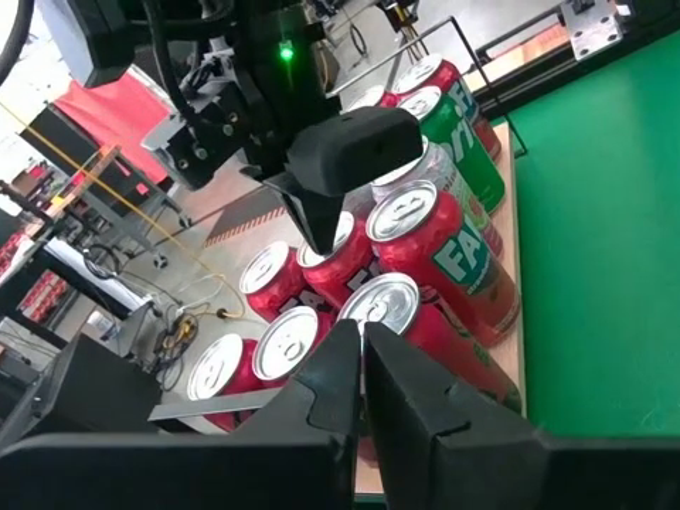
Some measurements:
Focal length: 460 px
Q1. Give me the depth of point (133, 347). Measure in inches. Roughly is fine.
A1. Somewhere near 119 inches.

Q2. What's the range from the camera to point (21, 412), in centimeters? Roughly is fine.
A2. Roughly 212 centimeters.

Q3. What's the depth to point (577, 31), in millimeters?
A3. Roughly 607 millimeters.

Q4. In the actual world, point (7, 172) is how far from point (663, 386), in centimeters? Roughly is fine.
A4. Somewhere around 577 centimeters.

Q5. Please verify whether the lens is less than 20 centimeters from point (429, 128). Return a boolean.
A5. false

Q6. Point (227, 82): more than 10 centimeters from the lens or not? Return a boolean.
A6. true

